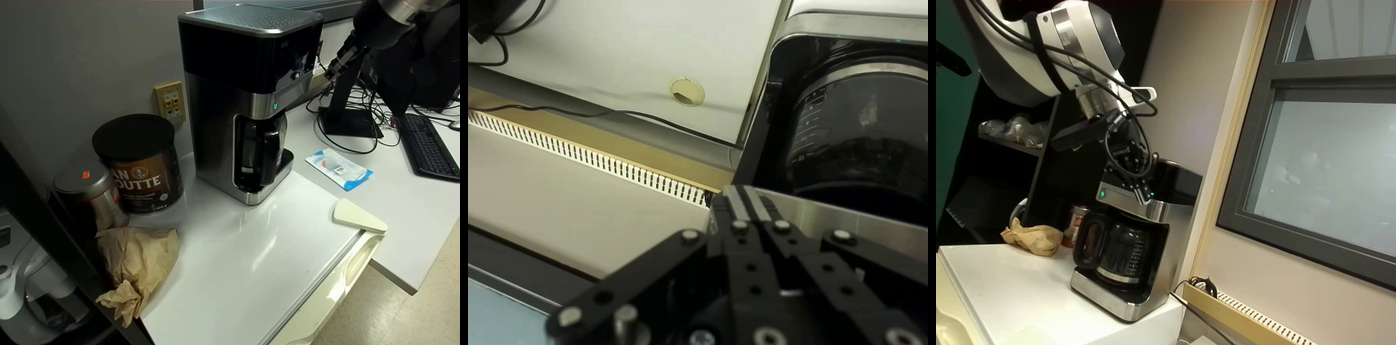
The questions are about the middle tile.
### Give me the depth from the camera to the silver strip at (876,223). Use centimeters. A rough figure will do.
19 centimeters

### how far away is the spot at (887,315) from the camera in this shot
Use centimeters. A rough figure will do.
8 centimeters

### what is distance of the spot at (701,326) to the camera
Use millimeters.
87 millimeters

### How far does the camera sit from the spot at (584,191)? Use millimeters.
701 millimeters

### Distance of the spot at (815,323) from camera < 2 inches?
no

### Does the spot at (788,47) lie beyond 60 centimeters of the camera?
no

